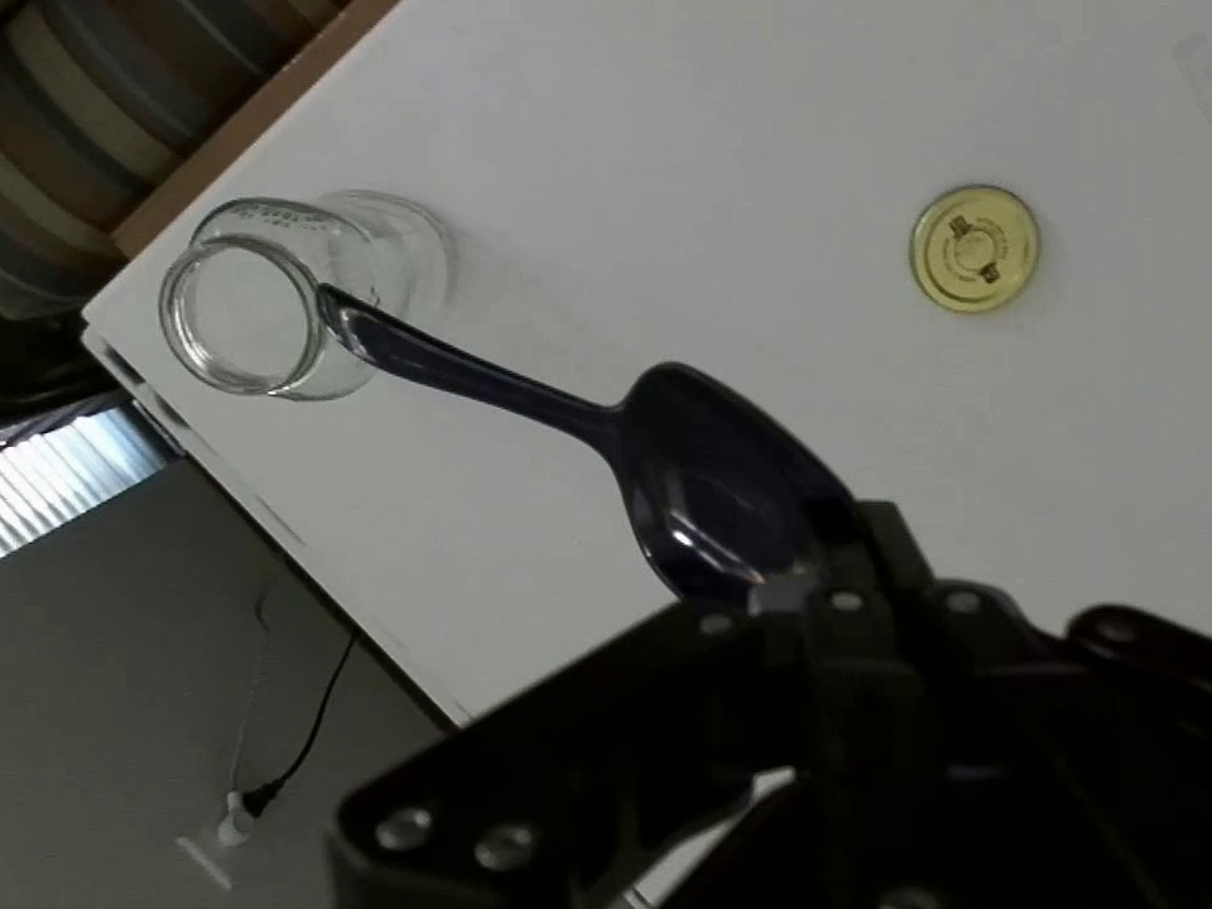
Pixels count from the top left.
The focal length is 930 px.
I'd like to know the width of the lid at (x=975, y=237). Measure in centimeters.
approximately 6.6 centimeters

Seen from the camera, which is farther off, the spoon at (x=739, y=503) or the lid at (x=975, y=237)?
the lid

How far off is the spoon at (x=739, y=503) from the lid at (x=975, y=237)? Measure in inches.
approximately 14.6 inches

